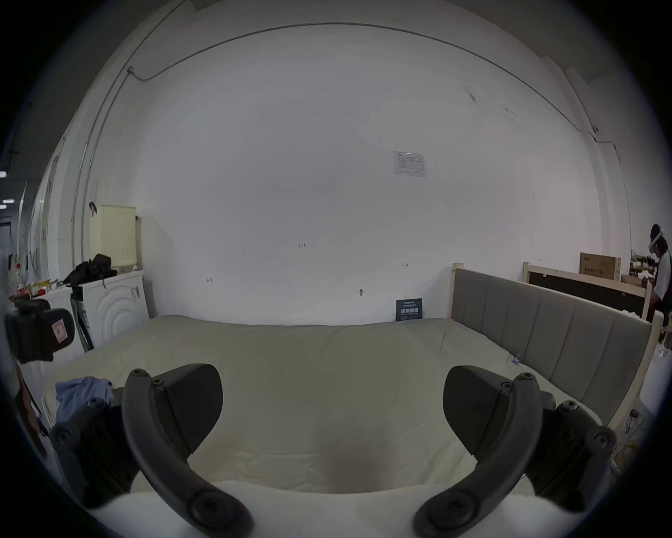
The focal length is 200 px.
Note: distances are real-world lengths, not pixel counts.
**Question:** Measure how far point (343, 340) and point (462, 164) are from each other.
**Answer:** approximately 1386 mm

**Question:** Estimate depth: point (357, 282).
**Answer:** approximately 1161 mm

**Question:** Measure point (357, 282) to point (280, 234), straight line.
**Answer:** approximately 529 mm

